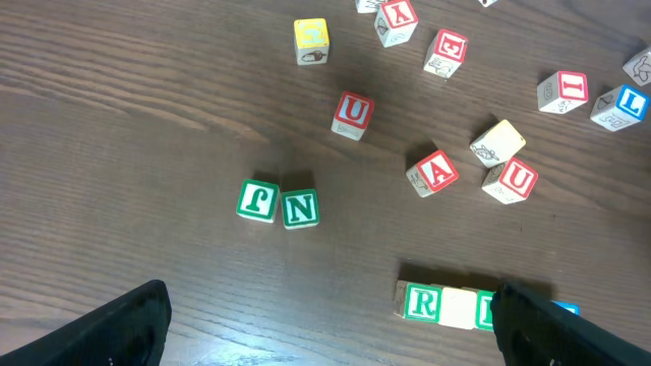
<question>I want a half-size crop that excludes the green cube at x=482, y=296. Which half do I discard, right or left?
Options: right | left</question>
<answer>right</answer>
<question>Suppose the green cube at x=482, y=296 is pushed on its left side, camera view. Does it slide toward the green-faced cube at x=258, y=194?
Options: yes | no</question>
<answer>no</answer>
